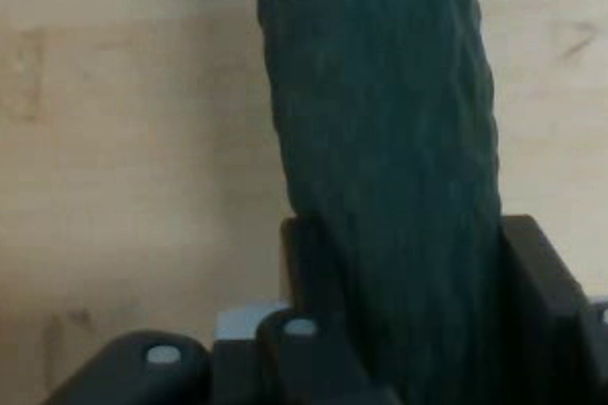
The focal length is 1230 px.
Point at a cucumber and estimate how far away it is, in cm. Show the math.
Location: (369, 7)
Edges: (271, 81), (485, 49)
Size in pixels = √((485 - 271)² + (81 - 49)²) = 216 px
Actual size ≈ 3.4 cm
Distance from the camera = focal length × actual size / size in pixels = 1230 × 3.4 / 216 = 19.4 cm
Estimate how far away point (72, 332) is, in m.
0.27
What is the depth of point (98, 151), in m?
0.28
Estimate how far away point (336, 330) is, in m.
0.15
